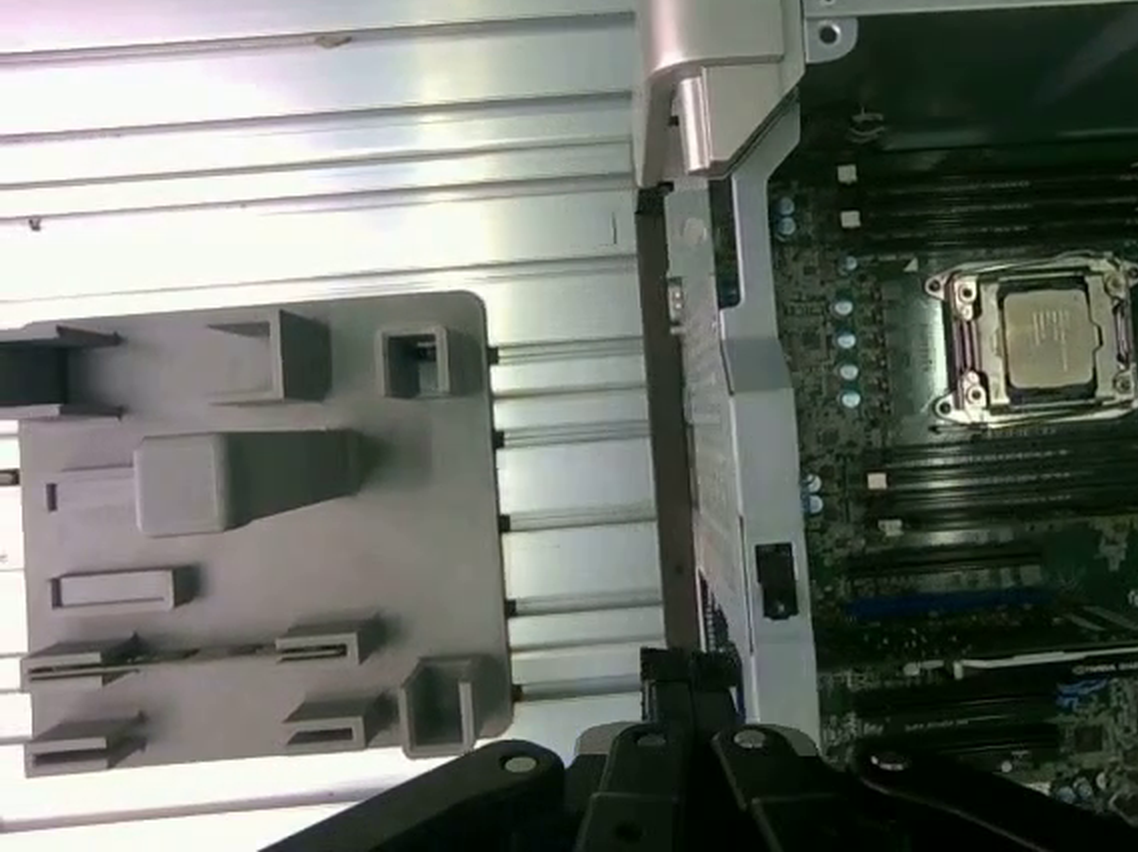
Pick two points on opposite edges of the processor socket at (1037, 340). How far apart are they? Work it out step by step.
Actual span ≈ 8.6 cm
Edges: (949, 348), (1133, 332)
Span in pixels = √((1133 - 949)² + (348 - 332)²) = 185 px
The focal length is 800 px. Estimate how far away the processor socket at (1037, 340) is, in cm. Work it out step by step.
Depth = focal length · actual span / span in pixels = 800 · 8.6 / 185 = 37.2 cm
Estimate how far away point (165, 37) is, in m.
0.38
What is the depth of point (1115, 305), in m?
0.36
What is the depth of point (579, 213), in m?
0.38
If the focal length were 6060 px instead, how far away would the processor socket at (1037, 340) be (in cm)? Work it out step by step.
Depth = focal length · actual span / span in pixels = 6060 · 8.6 / 185 = 281.7 cm
